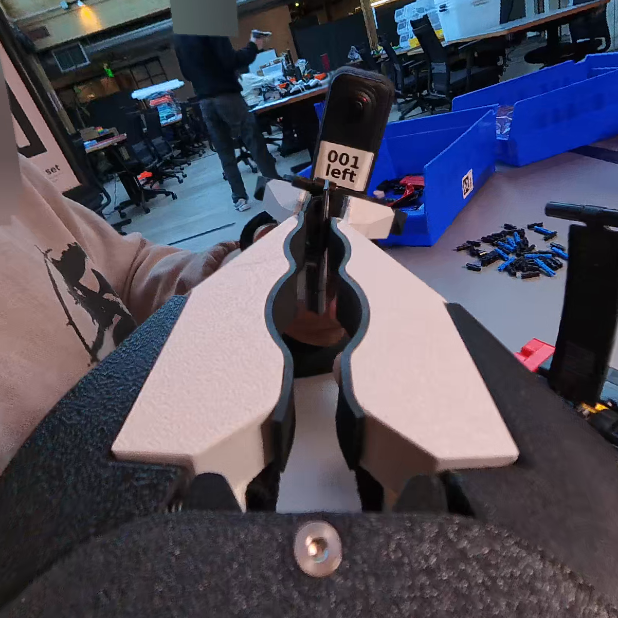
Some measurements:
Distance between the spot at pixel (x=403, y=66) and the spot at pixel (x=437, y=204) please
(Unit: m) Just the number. 4.8
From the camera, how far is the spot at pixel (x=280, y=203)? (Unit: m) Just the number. 0.2
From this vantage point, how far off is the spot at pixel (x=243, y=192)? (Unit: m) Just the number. 3.6
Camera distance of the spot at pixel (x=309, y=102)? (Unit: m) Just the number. 3.0
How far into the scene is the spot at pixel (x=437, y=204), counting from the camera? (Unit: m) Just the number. 0.5
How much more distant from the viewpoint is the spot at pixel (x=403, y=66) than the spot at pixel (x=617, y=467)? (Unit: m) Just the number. 4.3
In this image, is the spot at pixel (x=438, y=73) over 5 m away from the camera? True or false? false
